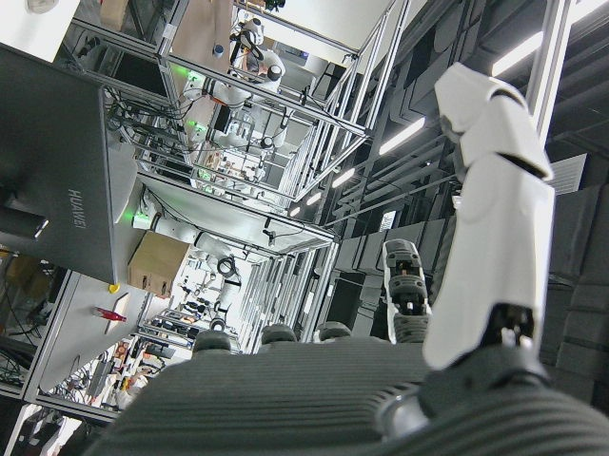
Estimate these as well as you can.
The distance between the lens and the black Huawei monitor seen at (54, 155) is 27 in.
